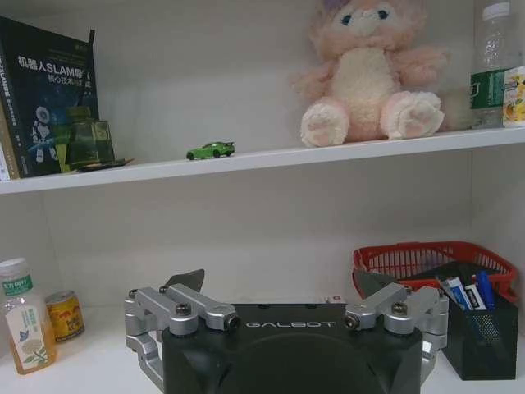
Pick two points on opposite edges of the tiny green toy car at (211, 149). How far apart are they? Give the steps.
Actual size ≈ 7.8 cm
Edges: (187, 153), (235, 147)
Size in the image = √((235 - 187)² + (153 - 147)²) = 48 px
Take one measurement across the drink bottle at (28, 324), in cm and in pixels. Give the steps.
Actual size ≈ 20.7 cm
Edges: (15, 258), (38, 369)
Size in the image = √((38 - 15)² + (369 - 258)²) = 113 px
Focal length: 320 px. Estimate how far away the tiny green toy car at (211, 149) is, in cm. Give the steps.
Depth = focal length × actual size / size in the image = 320 × 7.8 / 48 = 52.0 cm
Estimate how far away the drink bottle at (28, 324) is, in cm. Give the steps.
Depth = focal length × actual size / size in the image = 320 × 20.7 / 113 = 58.6 cm
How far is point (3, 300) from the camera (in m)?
0.644
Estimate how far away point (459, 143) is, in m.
0.419
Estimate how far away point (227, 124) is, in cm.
68.4
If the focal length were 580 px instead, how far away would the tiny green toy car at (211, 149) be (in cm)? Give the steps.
Depth = focal length × actual size / size in the image = 580 × 7.8 / 48 = 94.2 cm
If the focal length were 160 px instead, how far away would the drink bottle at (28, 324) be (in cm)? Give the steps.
Depth = focal length × actual size / size in the image = 160 × 20.7 / 113 = 29.3 cm
